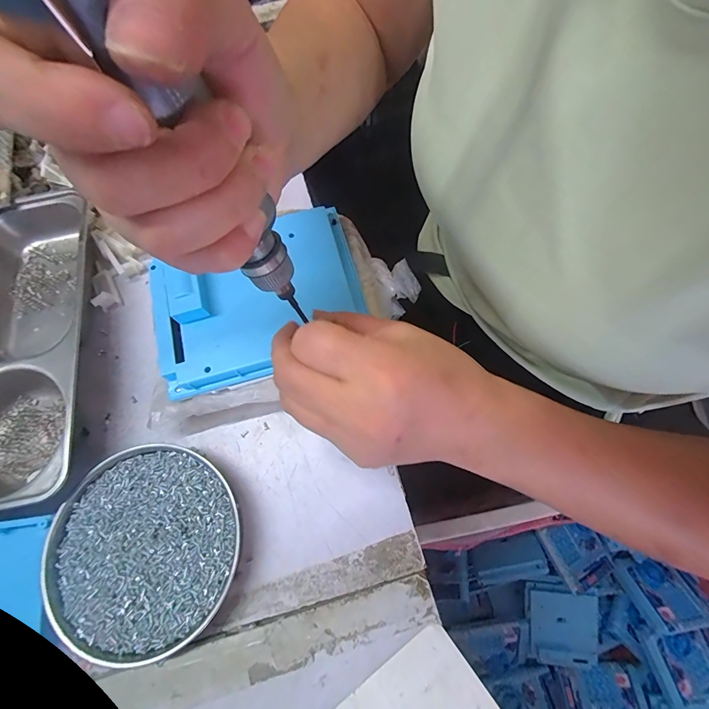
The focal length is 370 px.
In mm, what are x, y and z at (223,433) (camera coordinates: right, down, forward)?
(-108, 66, 306)

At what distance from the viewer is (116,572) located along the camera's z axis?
260 millimetres

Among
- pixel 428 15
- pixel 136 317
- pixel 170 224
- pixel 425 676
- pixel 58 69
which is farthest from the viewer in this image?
pixel 136 317

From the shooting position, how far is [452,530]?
51.2 centimetres

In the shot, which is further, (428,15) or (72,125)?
(428,15)

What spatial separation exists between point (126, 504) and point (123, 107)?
0.28 metres

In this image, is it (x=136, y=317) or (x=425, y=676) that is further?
(x=136, y=317)

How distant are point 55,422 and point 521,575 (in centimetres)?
77.6

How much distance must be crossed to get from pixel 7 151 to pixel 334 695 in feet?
1.83

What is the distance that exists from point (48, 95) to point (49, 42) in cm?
1.9

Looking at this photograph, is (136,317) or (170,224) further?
(136,317)

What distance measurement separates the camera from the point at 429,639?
248 mm

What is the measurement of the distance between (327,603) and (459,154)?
1.014 feet

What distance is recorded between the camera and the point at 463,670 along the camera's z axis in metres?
0.24

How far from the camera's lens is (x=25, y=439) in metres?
0.31

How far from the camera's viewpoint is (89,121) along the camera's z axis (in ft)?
0.29

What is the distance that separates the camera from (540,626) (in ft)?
2.39

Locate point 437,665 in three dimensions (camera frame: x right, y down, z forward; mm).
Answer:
(55, 206, 244)

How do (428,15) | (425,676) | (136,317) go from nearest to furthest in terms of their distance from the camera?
(425,676) → (428,15) → (136,317)

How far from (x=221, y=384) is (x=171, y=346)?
0.150 feet

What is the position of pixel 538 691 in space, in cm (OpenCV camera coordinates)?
(36.3, 66.7, 72.8)

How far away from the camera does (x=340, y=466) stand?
0.30m

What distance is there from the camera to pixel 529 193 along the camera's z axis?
0.19 metres
